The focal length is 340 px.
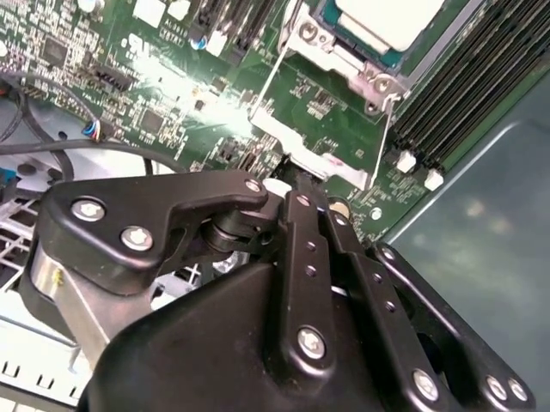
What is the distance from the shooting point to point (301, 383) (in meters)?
0.060

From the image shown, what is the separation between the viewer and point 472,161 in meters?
0.192

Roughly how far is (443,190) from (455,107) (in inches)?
1.92

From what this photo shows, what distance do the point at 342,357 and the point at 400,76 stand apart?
151mm

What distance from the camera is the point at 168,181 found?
0.321 ft

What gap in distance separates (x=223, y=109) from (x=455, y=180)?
141mm

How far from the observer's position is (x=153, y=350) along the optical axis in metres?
0.057

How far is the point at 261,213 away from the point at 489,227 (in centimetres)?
11.6

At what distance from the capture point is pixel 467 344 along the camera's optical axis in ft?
0.310

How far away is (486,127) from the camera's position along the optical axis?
18.8 centimetres

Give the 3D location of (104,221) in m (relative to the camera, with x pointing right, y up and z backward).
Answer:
(-0.036, -0.004, -0.072)

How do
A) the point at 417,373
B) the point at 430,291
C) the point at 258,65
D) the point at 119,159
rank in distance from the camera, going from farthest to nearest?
the point at 119,159 > the point at 258,65 > the point at 430,291 > the point at 417,373

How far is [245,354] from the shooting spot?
0.065m

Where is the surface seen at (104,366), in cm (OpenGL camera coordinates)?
(-2.7, -2.6, -5.3)

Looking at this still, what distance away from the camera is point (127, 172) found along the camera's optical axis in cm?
22.9

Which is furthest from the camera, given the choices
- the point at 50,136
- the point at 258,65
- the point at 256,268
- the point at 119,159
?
the point at 119,159

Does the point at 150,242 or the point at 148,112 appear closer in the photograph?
the point at 150,242

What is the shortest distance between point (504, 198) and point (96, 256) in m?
0.175

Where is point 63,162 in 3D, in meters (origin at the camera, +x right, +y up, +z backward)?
(-0.123, 0.024, -0.196)

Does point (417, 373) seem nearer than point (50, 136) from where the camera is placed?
Yes

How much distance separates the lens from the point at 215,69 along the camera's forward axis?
180 millimetres

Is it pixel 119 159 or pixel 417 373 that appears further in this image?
pixel 119 159

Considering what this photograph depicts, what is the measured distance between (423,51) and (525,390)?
0.149m
